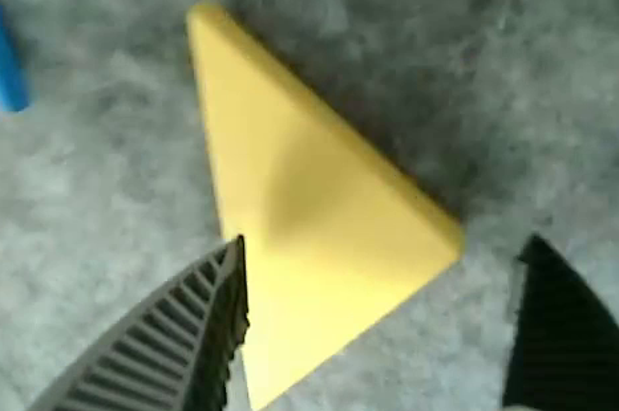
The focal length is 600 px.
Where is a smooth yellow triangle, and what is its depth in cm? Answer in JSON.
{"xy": [344, 237], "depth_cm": 11.8}
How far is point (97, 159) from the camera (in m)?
0.13
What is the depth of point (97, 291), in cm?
14.8
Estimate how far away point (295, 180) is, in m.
0.12
